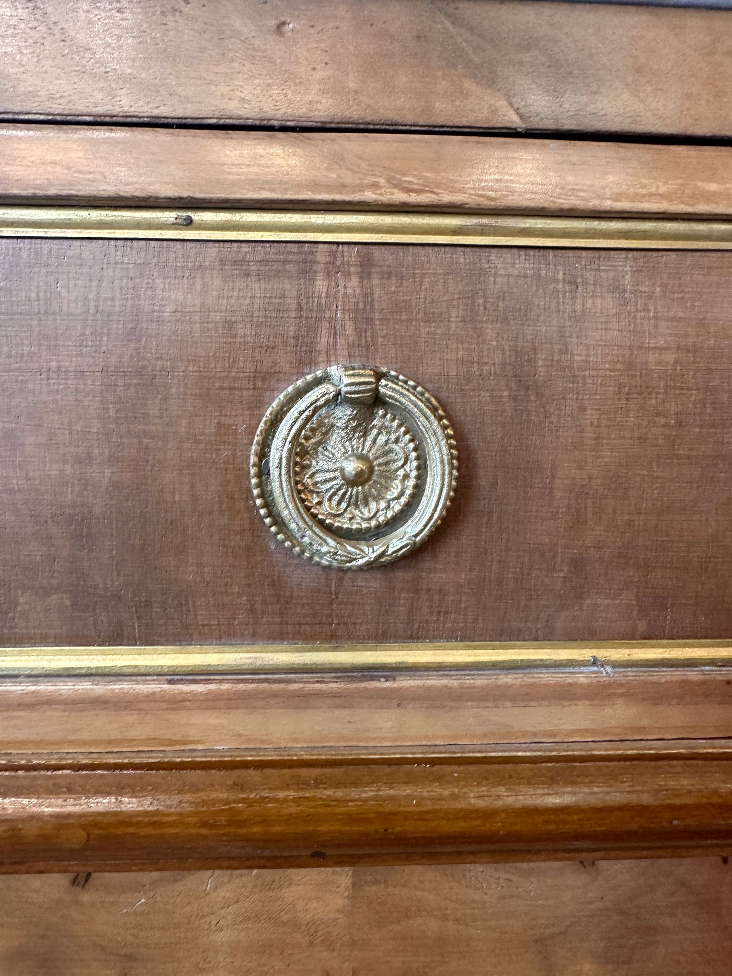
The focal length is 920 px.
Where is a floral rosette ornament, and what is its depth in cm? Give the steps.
Position in the image: (353, 467)
Edges: (258, 507), (449, 424)
Span in pixels = √((449 − 258)² + (507 − 424)²) = 208 px
Physical span ≈ 5.5 cm
Distance from the camera = focal length × physical span / span in pixels = 920 × 5.5 / 208 = 24.3 cm
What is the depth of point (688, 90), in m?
0.238
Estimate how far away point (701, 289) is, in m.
0.246
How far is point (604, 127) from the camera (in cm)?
23.7
